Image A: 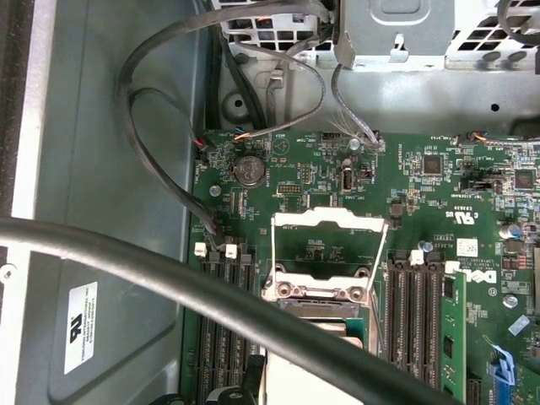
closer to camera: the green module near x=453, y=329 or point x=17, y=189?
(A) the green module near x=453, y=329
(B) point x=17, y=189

B

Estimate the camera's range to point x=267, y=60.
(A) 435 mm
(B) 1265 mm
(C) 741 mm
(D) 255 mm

D

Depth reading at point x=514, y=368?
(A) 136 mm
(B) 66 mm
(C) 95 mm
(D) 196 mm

D

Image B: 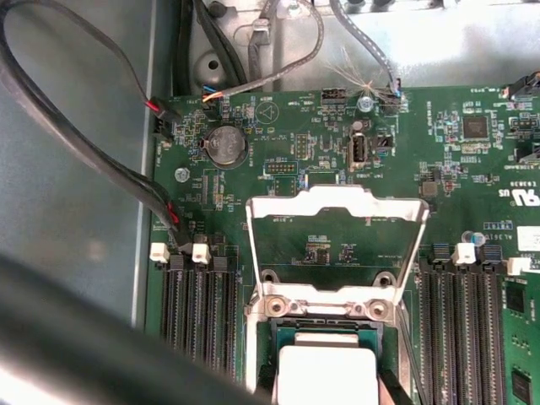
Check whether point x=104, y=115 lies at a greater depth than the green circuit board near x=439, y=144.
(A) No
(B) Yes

A

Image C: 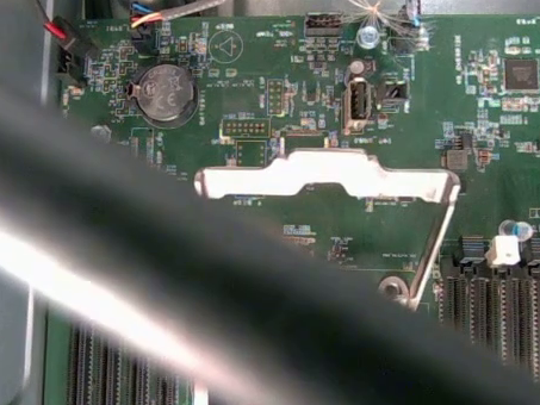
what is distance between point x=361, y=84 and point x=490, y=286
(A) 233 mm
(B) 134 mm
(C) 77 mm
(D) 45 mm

C

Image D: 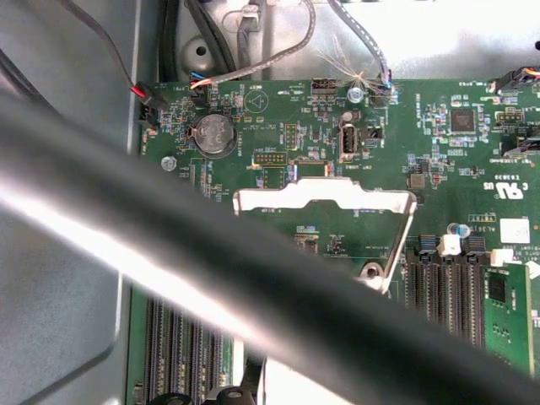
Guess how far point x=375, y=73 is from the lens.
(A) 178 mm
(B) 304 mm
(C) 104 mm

A

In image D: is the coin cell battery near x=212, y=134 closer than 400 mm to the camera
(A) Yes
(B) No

A

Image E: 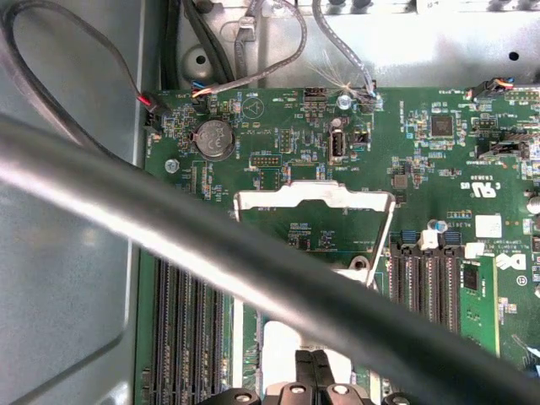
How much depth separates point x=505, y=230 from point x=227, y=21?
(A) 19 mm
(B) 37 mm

B

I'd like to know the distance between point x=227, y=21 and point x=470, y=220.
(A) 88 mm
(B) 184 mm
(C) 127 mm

B

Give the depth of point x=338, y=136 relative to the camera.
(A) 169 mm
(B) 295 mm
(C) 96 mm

A

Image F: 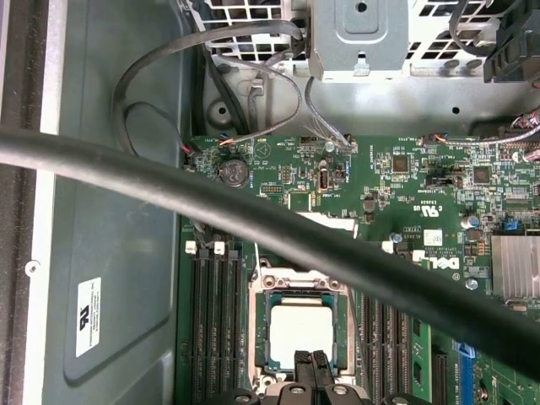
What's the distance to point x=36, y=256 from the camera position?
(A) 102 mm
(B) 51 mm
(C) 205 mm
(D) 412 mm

A

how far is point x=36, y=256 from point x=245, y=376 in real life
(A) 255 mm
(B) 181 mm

B

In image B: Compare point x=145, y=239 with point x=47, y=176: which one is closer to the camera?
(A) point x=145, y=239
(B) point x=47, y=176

B

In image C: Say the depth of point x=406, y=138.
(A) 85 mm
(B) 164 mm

B

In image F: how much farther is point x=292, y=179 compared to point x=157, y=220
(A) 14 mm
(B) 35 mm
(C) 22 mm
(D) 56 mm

B

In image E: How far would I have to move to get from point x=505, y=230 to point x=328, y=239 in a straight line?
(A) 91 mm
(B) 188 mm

A

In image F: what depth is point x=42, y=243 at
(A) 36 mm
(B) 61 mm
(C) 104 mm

C

